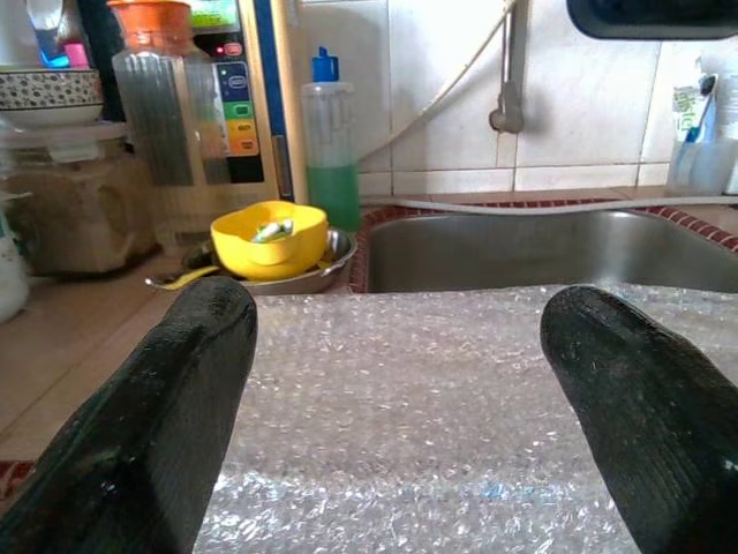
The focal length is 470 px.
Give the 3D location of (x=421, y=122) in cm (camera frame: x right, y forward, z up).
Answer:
(7.6, 70.9, 23.3)

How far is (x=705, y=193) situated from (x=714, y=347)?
1.480 feet

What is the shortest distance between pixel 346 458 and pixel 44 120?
16.41 inches

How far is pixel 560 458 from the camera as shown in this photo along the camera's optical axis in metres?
0.22

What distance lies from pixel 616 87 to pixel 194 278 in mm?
658

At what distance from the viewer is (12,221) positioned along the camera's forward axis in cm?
44.5

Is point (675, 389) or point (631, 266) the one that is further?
point (631, 266)

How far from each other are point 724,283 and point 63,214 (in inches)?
27.14

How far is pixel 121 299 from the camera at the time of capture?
43.6 cm

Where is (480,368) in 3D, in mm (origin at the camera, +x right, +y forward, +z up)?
(65, 277, -56)

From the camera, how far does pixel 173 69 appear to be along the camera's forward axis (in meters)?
0.46

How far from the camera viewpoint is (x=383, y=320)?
331 millimetres

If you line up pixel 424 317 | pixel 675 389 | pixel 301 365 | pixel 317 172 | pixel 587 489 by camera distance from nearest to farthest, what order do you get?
pixel 675 389
pixel 587 489
pixel 301 365
pixel 424 317
pixel 317 172

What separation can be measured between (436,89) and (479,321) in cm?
48.4

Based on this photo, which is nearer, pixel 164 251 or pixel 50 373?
pixel 50 373

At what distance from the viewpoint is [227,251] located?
413 mm

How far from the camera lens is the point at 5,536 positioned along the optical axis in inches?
1.88

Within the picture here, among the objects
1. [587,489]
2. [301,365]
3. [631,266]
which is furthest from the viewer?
[631,266]

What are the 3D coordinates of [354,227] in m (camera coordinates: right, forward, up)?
(-0.022, 0.591, 0.060)

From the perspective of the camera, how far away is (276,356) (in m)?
0.30

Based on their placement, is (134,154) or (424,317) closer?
(424,317)

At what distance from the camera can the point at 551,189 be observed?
2.431 ft

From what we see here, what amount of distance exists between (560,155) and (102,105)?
0.63 metres
